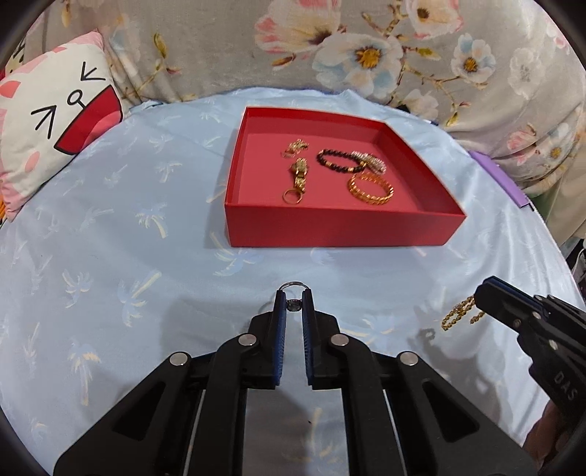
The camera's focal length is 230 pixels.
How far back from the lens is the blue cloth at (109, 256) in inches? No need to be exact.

6 inches

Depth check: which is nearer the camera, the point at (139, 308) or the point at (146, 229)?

The point at (139, 308)

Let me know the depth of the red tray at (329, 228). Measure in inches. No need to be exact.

7 inches

